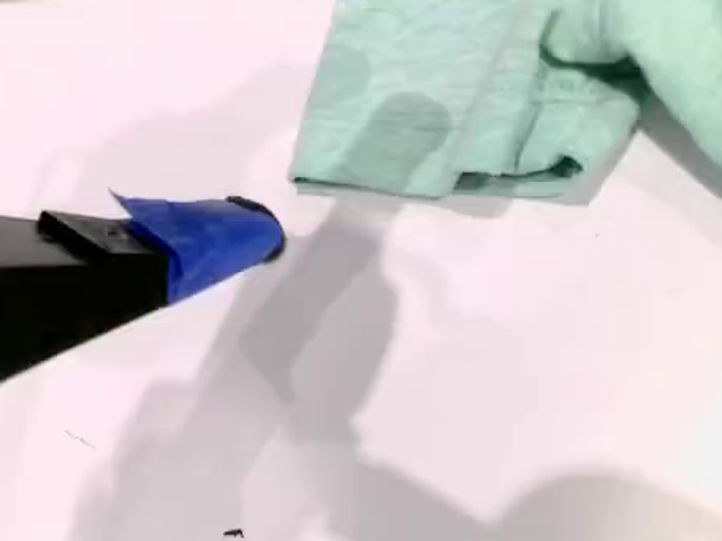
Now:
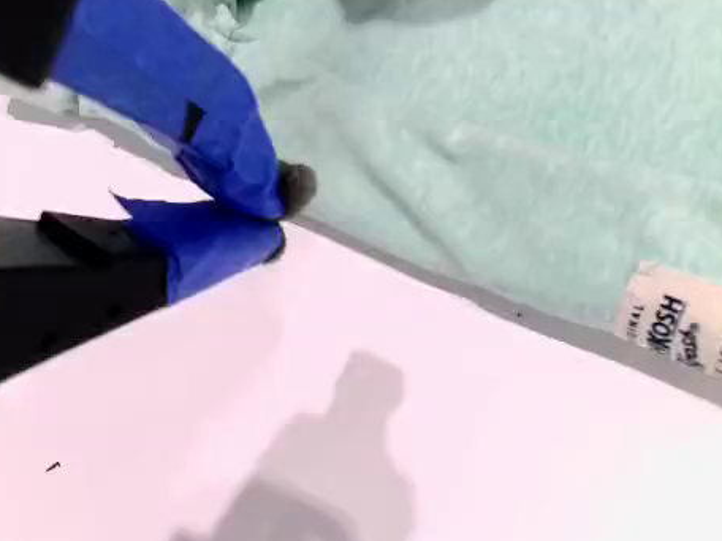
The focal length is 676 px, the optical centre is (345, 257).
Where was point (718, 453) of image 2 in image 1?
out of view
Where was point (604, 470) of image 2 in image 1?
out of view
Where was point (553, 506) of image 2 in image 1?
out of view
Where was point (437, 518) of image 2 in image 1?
out of view
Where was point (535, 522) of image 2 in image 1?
out of view
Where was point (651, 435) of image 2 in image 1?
out of view
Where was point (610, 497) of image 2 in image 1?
out of view
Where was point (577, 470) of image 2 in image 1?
out of view
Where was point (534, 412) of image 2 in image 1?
out of view
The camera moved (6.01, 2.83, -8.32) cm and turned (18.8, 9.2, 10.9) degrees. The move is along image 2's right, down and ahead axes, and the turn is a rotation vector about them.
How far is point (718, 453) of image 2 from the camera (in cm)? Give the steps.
Same point in image 1: out of view, so can't triangulate
Depth by eye ≈ 11.2 cm
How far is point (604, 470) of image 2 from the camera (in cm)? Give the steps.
Same point in image 1: out of view, so can't triangulate
Depth by eye ≈ 11.9 cm
